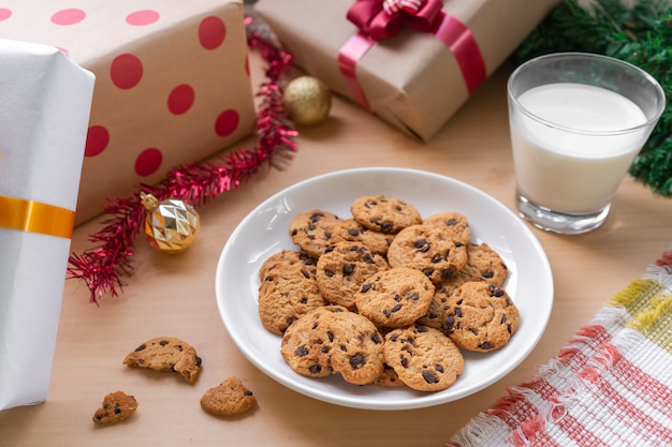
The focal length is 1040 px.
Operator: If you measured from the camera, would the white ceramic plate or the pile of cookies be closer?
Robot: The pile of cookies.
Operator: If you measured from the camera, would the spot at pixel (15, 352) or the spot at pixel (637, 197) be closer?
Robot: The spot at pixel (15, 352).
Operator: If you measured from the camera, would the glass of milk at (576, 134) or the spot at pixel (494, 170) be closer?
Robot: The glass of milk at (576, 134).
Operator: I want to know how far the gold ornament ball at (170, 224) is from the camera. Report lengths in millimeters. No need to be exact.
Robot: 661 millimetres.
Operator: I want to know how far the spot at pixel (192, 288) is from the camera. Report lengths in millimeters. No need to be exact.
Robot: 662 millimetres.
